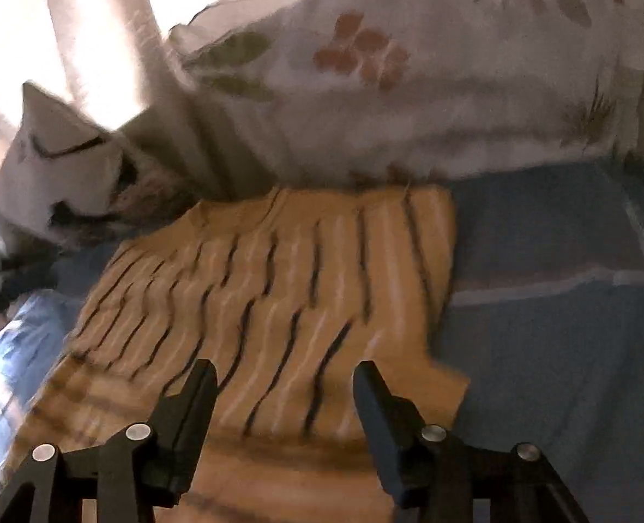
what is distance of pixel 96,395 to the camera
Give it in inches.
10 inches

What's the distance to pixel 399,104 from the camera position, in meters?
0.28 meters

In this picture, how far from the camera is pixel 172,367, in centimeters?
26 centimeters

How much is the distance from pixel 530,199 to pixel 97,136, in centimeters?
50 centimeters

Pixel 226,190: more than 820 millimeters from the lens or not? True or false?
false

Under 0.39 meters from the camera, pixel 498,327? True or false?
true

